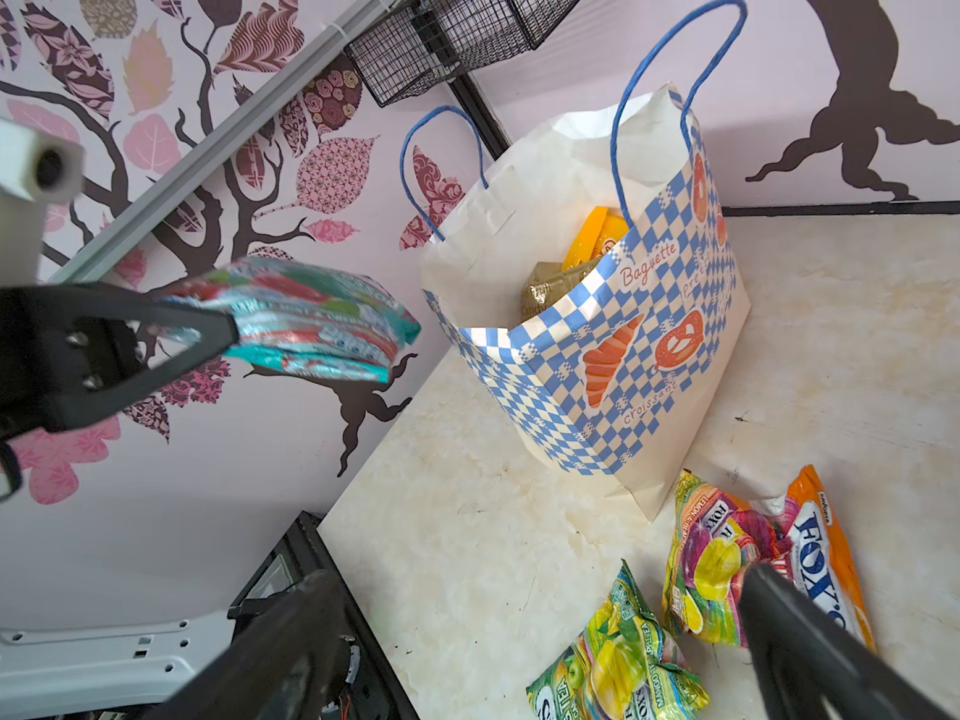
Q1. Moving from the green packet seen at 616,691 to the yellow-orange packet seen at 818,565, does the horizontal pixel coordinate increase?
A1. yes

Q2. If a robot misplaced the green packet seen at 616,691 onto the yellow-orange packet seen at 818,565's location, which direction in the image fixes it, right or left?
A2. left

